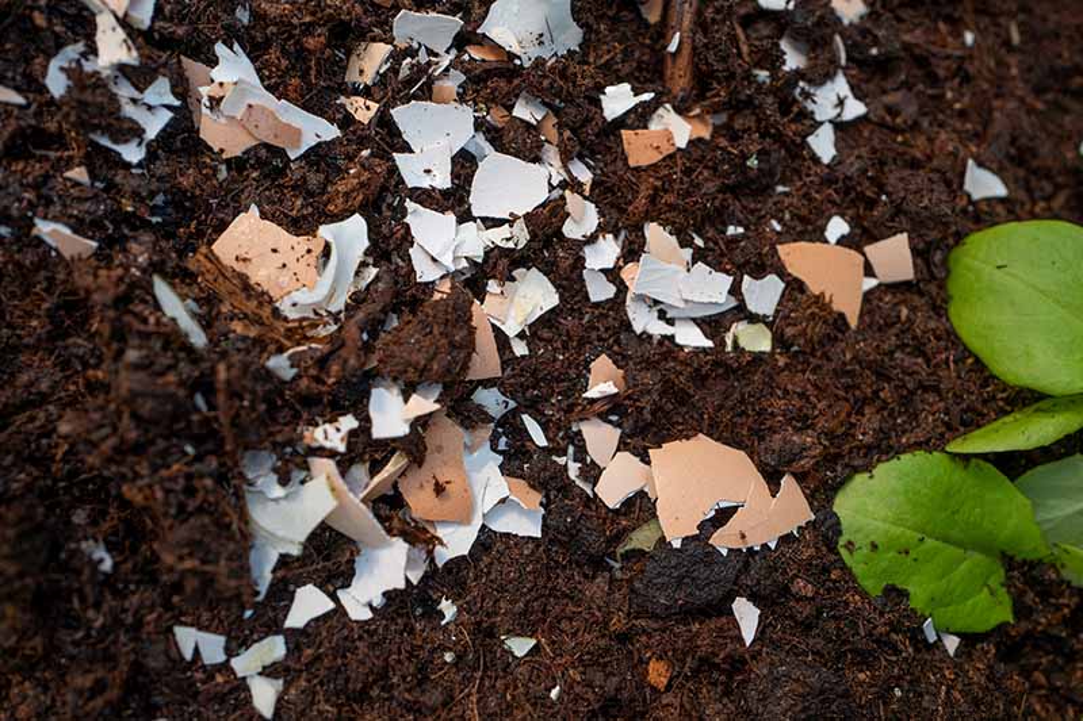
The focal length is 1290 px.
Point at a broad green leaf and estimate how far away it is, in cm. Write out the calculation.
Location: (938, 535)
Endpoints: (838, 494), (1041, 556)
Span in the image = √((1041 - 838)² + (556 - 494)²) = 212 px
True span ≈ 4.0 cm
Depth = focal length × true span / span in the image = 1290 × 4.0 / 212 = 24.3 cm
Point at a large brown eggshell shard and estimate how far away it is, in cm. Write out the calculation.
Location: (697, 482)
Endpoints: (658, 505), (746, 455)
Span in the image = √((746 - 658)² + (505 - 455)²) = 101 px
True span ≈ 1.9 cm
Depth = focal length × true span / span in the image = 1290 × 1.9 / 101 = 24.3 cm
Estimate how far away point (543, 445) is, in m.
0.236
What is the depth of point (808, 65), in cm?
26.0
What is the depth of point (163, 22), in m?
0.223
